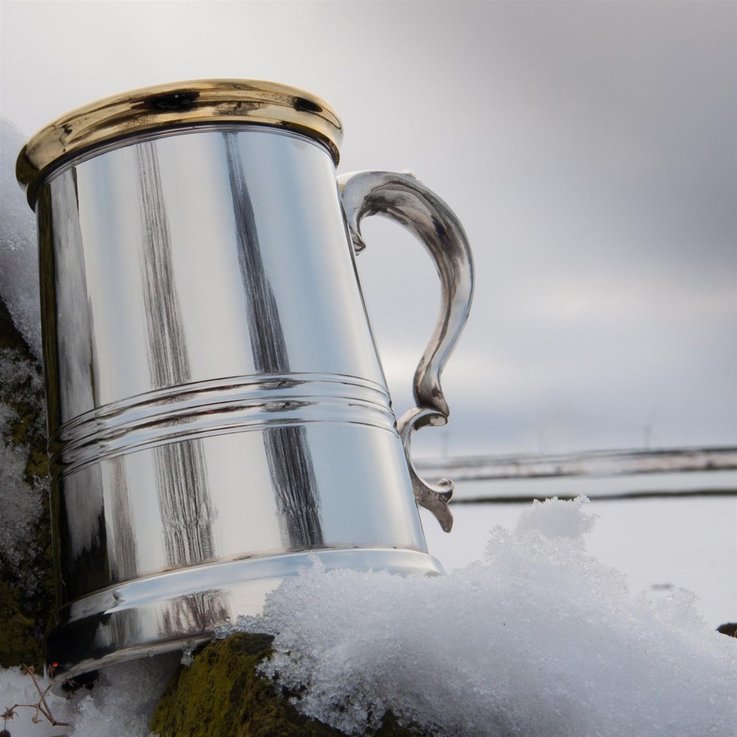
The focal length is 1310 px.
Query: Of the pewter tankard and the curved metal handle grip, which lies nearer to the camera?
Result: That would be the pewter tankard.
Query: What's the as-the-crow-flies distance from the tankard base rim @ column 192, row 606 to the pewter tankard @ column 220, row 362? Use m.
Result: It's about 0.054 m.
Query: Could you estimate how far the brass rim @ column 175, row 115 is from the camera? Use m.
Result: About 0.306 m from the camera.
